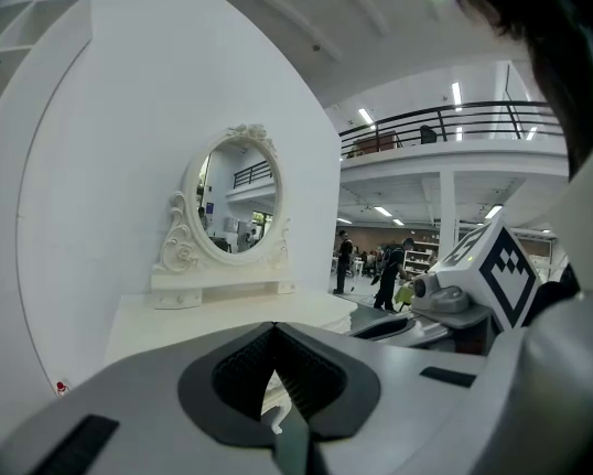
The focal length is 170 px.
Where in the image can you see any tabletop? (215, 316)
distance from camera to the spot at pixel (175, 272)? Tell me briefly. Looks like 53.8 centimeters.
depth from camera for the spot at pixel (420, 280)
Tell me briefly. Around 14.0 centimeters.
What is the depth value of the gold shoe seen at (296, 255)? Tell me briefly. I'd need a view that shows the gold shoe, and this one doesn't.
